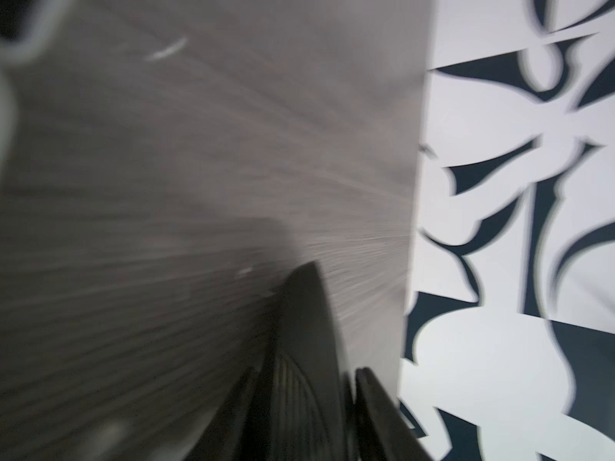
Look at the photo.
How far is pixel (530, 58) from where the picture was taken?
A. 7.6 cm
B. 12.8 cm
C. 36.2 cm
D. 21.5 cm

C

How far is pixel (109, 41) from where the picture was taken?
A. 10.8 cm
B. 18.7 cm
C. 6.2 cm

C

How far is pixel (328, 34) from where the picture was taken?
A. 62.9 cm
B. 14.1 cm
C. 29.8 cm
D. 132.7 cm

B

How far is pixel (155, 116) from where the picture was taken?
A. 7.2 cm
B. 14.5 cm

A

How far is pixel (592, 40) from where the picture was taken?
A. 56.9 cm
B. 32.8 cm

B

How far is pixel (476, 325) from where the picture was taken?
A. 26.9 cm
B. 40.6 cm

B

